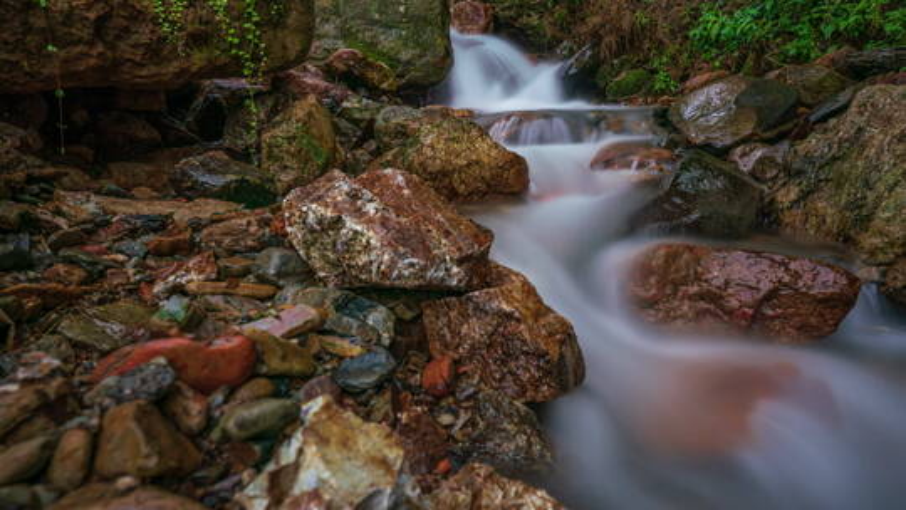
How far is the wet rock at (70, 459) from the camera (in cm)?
126.3
